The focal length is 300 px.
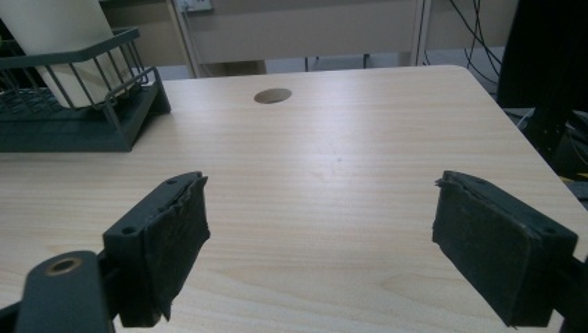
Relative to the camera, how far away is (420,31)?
139.4 centimetres

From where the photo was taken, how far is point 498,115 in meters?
0.297

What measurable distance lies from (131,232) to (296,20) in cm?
156.2

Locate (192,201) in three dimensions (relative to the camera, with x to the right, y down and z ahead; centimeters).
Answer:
(-2.9, 1.0, 8.6)

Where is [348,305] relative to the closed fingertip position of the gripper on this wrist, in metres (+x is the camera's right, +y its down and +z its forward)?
(0.020, 0.067, 0.046)

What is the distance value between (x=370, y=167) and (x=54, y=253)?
0.245 m

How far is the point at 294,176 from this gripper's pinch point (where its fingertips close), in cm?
14.1

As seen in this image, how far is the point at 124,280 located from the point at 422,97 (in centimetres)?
35.4

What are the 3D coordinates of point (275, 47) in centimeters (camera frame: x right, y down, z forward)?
(-9.4, -61.3, 155.8)

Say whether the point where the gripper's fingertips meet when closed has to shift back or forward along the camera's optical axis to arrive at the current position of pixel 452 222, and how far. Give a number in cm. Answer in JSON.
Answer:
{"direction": "back", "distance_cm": 2.6}

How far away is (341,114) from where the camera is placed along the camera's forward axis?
33.5 cm

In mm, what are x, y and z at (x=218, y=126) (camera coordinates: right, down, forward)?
(-85, -45, 343)

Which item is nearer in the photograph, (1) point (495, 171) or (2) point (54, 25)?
(1) point (495, 171)

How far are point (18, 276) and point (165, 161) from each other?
0.136 meters

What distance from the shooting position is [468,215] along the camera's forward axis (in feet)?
0.261

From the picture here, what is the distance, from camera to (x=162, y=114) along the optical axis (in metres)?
0.389

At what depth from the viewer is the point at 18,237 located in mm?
228

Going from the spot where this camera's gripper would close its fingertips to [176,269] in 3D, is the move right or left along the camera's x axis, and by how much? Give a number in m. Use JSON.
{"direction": "left", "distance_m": 0.039}

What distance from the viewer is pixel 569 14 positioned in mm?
998

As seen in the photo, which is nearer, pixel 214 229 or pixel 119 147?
pixel 214 229

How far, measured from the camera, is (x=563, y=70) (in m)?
1.034

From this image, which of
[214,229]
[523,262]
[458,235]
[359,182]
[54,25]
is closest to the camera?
[523,262]

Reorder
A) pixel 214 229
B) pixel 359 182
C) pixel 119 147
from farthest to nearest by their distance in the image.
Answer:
pixel 119 147 → pixel 359 182 → pixel 214 229

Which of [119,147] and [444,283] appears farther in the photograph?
[119,147]

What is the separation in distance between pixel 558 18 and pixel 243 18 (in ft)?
4.136

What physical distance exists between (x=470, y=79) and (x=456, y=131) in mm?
135

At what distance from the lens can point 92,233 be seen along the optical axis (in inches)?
8.79
